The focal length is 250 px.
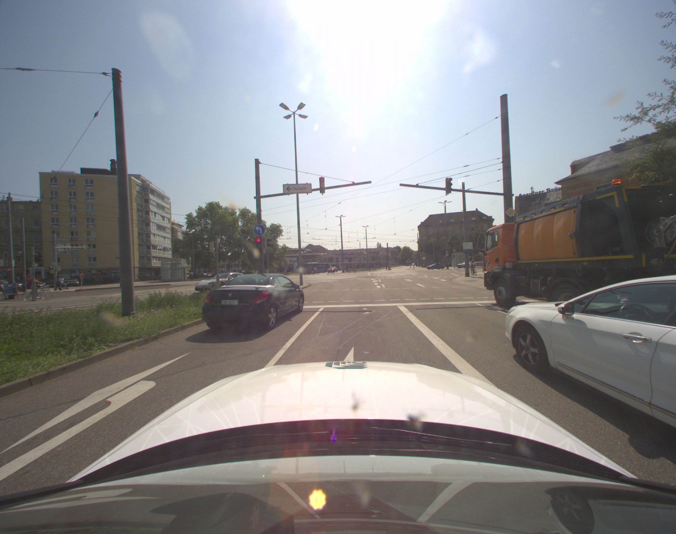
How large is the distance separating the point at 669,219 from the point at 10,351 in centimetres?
1169

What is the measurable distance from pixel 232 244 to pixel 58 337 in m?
72.3

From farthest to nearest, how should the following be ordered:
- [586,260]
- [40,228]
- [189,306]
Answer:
[40,228] > [189,306] > [586,260]

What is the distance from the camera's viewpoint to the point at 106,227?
176ft

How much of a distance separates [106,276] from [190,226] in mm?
20180

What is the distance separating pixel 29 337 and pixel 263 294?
13.3 feet

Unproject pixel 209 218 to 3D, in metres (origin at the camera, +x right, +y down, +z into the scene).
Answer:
(-34.85, -12.14, 66.01)

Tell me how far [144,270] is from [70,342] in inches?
2696

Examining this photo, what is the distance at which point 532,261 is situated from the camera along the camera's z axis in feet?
24.5

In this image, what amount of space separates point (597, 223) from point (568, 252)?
80 centimetres

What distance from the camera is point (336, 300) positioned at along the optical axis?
11.6 meters

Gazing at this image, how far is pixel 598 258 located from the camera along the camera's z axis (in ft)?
17.7

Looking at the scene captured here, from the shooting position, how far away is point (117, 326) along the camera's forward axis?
525 cm

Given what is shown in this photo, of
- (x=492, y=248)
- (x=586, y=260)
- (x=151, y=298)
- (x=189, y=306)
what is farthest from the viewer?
(x=492, y=248)

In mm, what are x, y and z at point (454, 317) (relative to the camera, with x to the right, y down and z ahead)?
(3233, 1489, 7286)

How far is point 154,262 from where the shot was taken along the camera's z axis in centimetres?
6125

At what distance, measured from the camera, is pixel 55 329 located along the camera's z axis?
17.6 ft

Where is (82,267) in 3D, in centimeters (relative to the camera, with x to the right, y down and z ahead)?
(-5423, 32, 5259)

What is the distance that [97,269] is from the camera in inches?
2101

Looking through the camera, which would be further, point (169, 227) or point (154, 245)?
point (169, 227)

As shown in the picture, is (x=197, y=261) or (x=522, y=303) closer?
(x=522, y=303)

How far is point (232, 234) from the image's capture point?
6464cm

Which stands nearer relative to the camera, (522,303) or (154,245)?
(522,303)
